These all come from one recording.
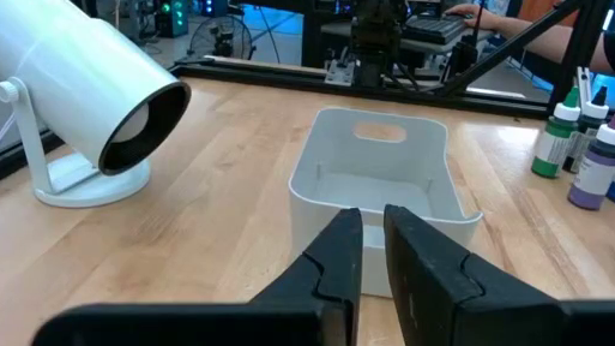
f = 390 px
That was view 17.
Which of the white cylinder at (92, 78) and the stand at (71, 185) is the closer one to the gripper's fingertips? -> The white cylinder
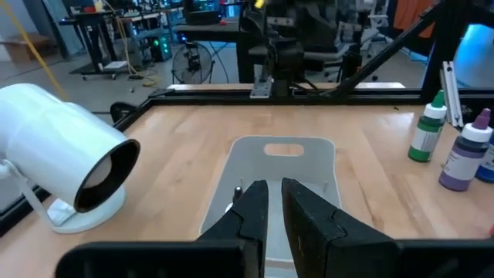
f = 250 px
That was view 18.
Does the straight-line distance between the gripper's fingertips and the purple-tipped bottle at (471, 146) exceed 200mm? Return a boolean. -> True
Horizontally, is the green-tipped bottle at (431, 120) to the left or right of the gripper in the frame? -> Right
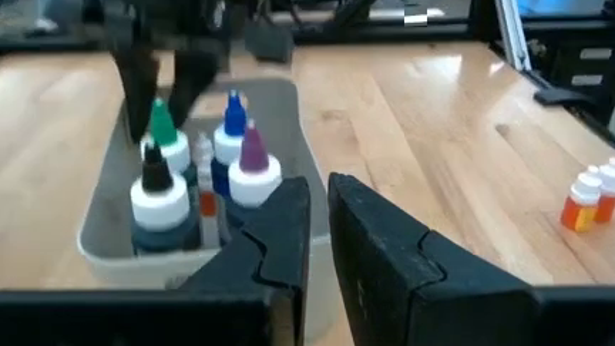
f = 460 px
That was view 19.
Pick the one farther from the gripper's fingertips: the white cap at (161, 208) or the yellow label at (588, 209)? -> The yellow label
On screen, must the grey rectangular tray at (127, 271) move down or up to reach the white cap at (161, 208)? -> Up
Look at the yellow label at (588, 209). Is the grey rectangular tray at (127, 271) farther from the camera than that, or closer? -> Closer
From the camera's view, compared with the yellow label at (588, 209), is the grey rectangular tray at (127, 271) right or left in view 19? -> Left
